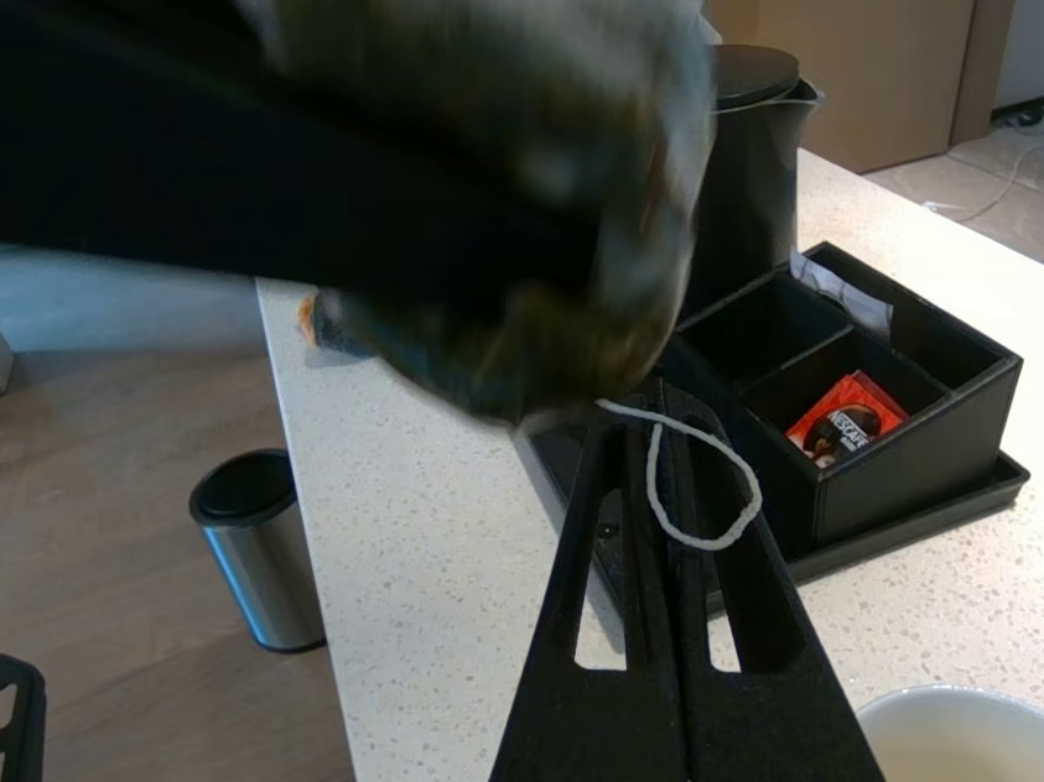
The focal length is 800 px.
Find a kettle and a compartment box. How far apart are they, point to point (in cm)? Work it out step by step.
Kettle: pixel (752, 162), depth ≈ 47.7 cm
Compartment box: pixel (882, 408), depth ≈ 42.7 cm
Difference in the image plane ≈ 16.2 cm
Depth difference = 47.7 - 42.7 = 5.0 cm
Distance = sqrt(difference in the image plane^2 + depth difference^2) = sqrt(16.2^2 + 5.0^2) = 17.0 cm
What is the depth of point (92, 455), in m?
2.063
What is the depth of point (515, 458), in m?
0.526
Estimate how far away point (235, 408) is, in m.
2.127
